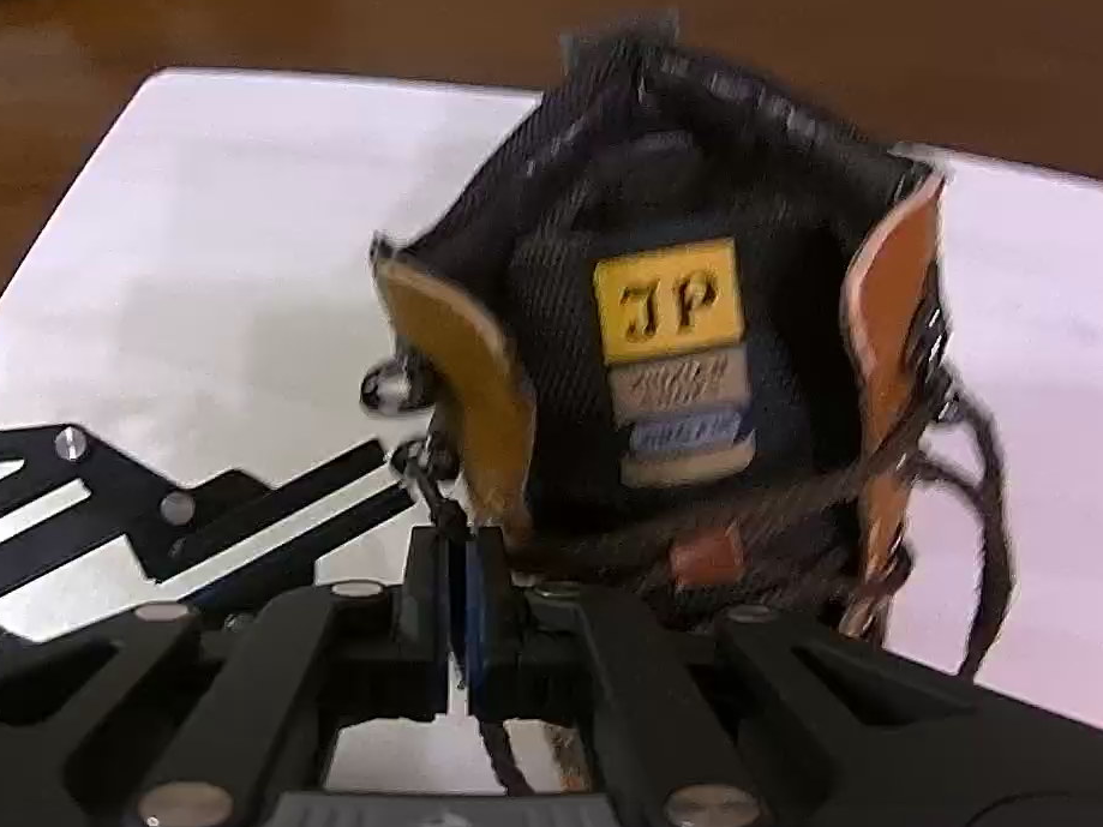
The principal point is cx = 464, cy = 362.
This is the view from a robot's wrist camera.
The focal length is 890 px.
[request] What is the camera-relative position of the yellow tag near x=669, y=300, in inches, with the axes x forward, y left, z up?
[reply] [6.6, -1.7, 0.4]
